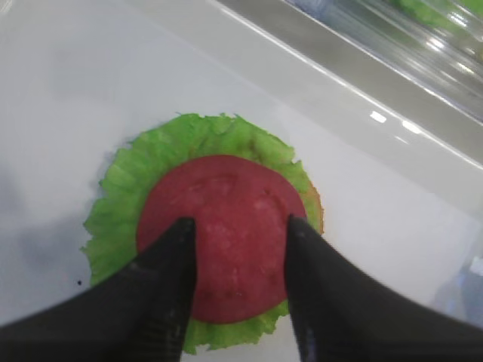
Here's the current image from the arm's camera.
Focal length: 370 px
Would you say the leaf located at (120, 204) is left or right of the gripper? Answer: Left
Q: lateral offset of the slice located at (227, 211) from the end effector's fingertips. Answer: 7 mm left
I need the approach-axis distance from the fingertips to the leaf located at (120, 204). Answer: 60 mm
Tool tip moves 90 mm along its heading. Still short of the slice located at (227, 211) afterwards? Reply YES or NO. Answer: NO
